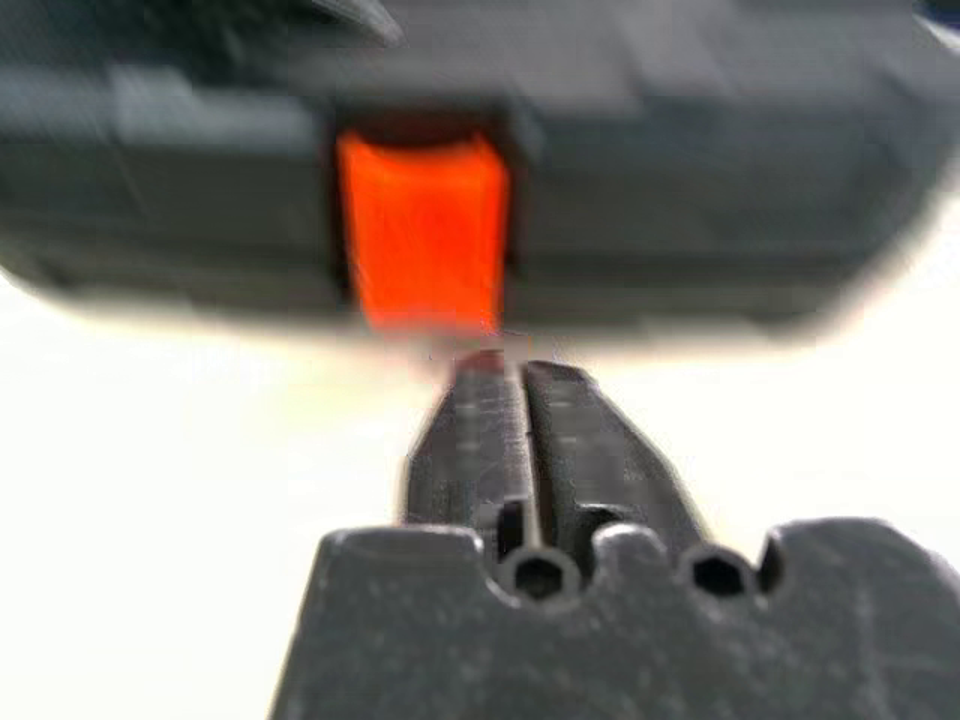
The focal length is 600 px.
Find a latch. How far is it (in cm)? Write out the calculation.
Position in the image: (420, 225)
Edge pixels: (419, 326), (424, 148)
Span in the image = sqrt((424 - 419)^2 + (326 - 148)^2) = 178 px
True span ≈ 3.5 cm
Distance from the camera = focal length * true span / span in the image = 600 * 3.5 / 178 = 11.8 cm
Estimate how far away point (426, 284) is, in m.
0.12
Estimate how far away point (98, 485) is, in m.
0.12
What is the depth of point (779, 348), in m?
0.15
